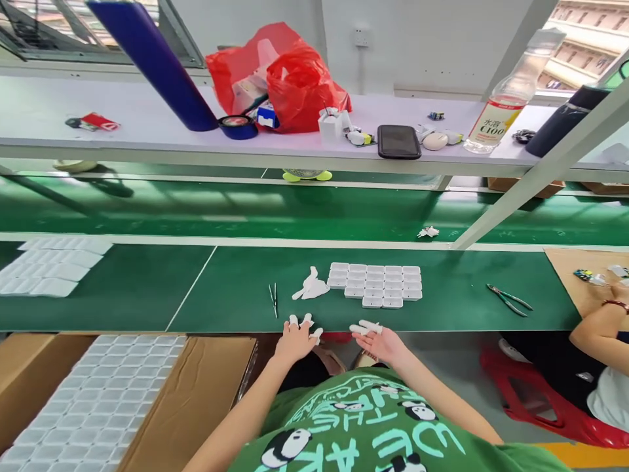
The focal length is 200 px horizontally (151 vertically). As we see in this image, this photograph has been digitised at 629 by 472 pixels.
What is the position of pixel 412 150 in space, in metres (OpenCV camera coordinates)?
(0.186, -0.221, 0.363)

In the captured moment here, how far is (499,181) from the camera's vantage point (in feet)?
2.65

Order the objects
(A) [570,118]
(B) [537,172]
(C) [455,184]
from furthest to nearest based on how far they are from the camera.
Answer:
(C) [455,184] → (B) [537,172] → (A) [570,118]

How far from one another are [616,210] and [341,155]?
1.44 m

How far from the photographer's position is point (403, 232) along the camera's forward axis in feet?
2.51

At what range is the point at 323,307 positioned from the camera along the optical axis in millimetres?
642

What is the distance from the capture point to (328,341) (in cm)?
110.1

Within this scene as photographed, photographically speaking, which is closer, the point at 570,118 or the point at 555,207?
the point at 570,118

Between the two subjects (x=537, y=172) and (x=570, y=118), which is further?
(x=537, y=172)

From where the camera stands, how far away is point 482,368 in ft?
3.04

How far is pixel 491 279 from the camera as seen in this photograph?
56.1 cm

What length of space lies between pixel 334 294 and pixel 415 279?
26.3cm

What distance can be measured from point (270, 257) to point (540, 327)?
93.3 cm

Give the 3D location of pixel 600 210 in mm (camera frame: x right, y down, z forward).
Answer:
(1391, -175, 666)

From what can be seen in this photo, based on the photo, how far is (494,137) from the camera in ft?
1.00

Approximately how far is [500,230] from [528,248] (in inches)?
5.60

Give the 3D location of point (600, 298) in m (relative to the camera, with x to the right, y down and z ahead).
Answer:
(0.938, 0.280, 0.442)

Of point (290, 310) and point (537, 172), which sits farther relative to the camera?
point (290, 310)

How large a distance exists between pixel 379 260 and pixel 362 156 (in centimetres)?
46.5

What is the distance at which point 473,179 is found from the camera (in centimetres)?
99.8

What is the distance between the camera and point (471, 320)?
1.698ft

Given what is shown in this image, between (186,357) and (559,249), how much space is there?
135.8cm

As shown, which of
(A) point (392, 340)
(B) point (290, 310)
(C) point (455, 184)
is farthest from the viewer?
(C) point (455, 184)
